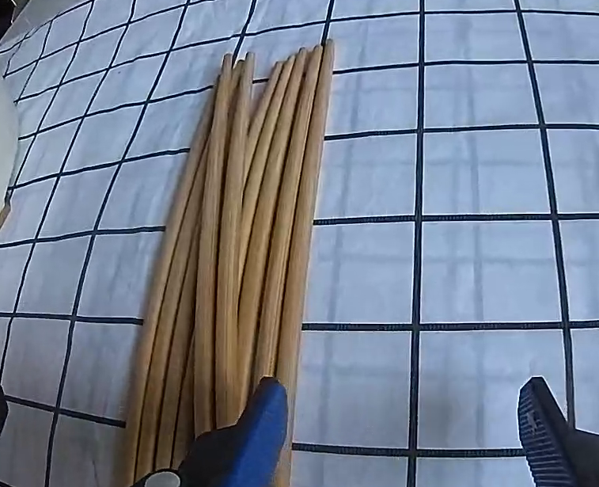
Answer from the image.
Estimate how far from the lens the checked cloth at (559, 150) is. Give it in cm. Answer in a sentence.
Measured from the camera, the checked cloth at (559, 150) is 15.6 centimeters away.
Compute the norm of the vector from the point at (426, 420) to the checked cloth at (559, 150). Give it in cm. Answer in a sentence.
The real-world distance between the point at (426, 420) and the checked cloth at (559, 150) is approximately 10.6 centimeters.
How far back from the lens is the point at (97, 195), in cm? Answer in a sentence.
The distance between the lens and the point at (97, 195) is 21.8 centimeters.
